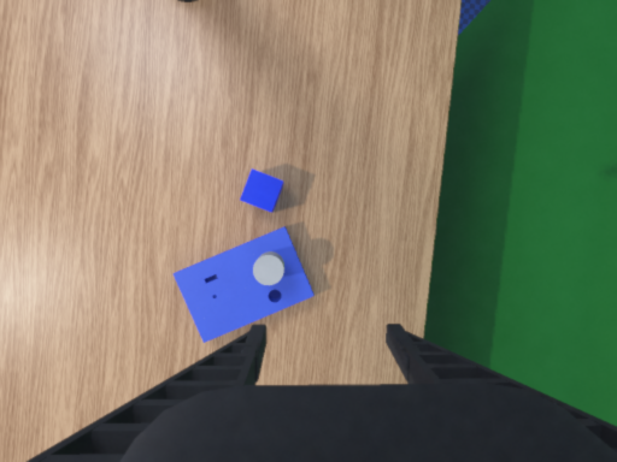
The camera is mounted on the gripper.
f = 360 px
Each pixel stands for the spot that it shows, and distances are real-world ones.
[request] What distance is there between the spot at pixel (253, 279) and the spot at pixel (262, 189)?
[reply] 12.5 cm
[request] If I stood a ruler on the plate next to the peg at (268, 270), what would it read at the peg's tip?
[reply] 4.2 cm
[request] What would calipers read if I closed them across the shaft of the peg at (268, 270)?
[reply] 3.9 cm
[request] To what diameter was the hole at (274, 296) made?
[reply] 1.8 cm
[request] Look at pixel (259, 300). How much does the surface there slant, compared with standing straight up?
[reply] 90°
